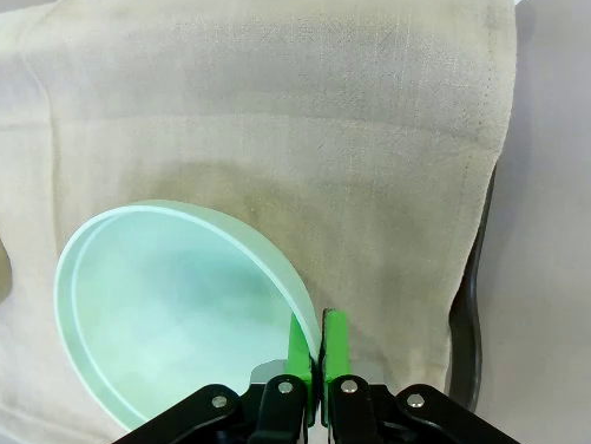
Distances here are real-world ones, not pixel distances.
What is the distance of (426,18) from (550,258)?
111mm

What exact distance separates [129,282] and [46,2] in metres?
0.155

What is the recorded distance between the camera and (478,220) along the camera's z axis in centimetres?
14.3

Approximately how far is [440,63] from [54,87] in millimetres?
174

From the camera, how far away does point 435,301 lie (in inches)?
6.50

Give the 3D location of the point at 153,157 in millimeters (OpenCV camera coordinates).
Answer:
(-63, -29, 183)

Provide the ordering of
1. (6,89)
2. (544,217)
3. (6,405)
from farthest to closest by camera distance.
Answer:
1. (6,405)
2. (6,89)
3. (544,217)

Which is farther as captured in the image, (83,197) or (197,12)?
(83,197)

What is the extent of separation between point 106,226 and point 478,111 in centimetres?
13.5

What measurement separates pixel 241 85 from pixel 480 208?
0.328 feet

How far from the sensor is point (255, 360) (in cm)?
16.9

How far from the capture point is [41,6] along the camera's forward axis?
0.590 ft

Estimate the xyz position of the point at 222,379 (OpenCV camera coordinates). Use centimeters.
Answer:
(-3.1, 6.7, 17.2)

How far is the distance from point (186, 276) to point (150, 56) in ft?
0.299

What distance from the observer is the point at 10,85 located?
186mm

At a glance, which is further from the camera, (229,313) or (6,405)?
(6,405)

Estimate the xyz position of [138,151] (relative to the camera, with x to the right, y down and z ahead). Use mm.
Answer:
(-71, -32, 184)

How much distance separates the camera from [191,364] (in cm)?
17.2

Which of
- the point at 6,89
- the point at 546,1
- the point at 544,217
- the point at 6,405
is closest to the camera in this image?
the point at 546,1

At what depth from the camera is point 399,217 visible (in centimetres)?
16.0

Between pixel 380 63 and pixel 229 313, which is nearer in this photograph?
pixel 380 63

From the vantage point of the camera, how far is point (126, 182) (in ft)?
0.628

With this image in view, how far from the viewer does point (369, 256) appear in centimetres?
17.0
